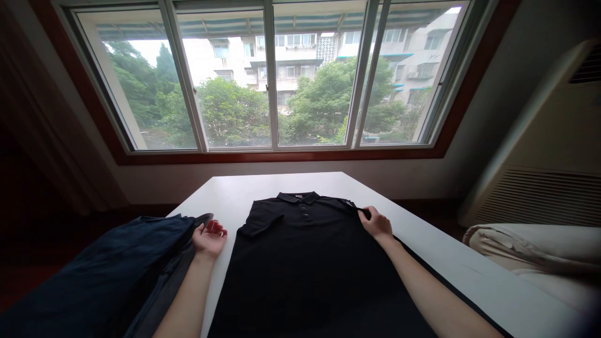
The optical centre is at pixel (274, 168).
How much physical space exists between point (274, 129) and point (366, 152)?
0.996 meters

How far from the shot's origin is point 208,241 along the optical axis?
1.284 feet

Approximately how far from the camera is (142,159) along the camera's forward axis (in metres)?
1.610

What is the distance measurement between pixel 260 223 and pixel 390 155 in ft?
5.690

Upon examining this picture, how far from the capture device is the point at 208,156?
1464 millimetres

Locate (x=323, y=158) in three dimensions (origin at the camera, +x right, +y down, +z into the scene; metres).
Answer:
(0.521, -0.140, 1.546)

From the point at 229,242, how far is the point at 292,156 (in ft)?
3.933

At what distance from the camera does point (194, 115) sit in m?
1.285

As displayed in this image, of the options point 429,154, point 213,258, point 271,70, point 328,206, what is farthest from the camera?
point 429,154

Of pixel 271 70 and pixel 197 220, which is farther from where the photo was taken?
pixel 271 70

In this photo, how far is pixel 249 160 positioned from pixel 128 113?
1394 millimetres

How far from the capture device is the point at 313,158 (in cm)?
153.8

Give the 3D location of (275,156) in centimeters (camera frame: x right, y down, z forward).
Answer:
(0.5, -15.5, 148.7)

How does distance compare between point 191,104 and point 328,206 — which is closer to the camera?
point 328,206

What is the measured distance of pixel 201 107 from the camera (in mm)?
6282

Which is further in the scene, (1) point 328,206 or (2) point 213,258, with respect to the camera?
(1) point 328,206

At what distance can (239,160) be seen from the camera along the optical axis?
151.9cm

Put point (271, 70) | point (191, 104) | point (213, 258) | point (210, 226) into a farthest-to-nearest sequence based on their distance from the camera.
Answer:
point (191, 104), point (271, 70), point (210, 226), point (213, 258)

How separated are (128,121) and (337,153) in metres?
2.181

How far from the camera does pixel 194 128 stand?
137.2 centimetres

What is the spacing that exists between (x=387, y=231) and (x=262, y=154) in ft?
3.961

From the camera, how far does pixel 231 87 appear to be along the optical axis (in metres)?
6.266

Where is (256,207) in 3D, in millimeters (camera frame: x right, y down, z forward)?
(-74, 213, 594)
